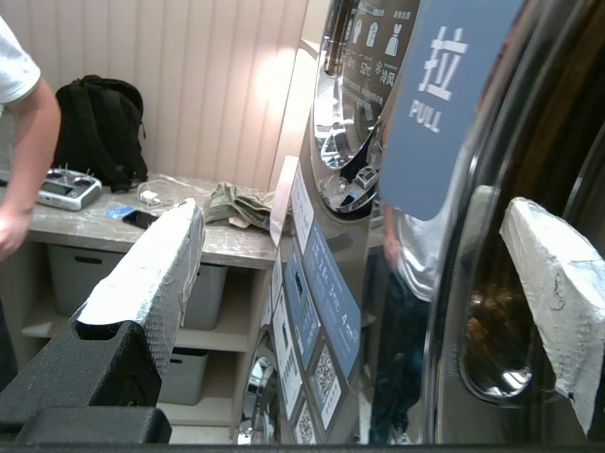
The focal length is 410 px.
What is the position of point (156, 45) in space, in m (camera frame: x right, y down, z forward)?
(-0.474, -0.589, 1.345)

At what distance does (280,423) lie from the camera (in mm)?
821

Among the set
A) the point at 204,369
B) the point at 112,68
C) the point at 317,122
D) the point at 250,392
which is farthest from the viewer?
the point at 204,369

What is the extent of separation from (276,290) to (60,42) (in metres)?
1.051

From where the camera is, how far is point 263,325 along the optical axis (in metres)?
1.141

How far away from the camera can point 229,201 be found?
52.37 inches

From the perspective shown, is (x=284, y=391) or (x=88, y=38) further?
(x=88, y=38)

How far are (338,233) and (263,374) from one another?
2.131ft

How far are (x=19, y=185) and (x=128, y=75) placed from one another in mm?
737

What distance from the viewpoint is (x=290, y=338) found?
0.798m

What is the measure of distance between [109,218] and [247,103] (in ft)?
2.014

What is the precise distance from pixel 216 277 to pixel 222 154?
48.4 cm

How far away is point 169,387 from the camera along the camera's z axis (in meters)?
1.590

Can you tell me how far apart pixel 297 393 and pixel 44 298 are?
109.2 centimetres

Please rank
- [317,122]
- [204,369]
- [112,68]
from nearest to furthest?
[317,122] < [112,68] < [204,369]

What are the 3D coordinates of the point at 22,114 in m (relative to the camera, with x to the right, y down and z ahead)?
(-0.499, -0.201, 0.746)

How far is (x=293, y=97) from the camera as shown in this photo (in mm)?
1455

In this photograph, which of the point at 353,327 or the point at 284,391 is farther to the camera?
the point at 284,391

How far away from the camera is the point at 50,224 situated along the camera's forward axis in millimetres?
1151

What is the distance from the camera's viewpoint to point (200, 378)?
5.143 feet

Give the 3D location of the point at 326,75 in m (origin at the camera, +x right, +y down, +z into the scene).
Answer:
(0.044, -0.276, 0.748)

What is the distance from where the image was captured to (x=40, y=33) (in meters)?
1.283
